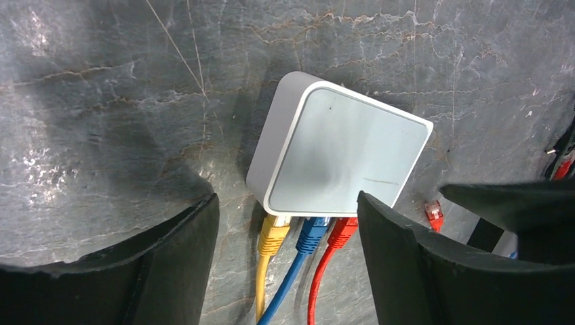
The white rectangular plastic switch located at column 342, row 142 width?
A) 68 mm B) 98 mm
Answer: A) 68 mm
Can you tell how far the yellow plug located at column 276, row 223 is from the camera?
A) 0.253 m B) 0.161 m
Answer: B) 0.161 m
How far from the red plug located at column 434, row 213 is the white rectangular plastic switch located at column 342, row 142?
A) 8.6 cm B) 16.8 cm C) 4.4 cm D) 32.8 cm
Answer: B) 16.8 cm
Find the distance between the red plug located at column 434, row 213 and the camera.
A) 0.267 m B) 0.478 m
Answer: A) 0.267 m
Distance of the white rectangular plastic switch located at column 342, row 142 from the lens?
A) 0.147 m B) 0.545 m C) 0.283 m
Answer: A) 0.147 m
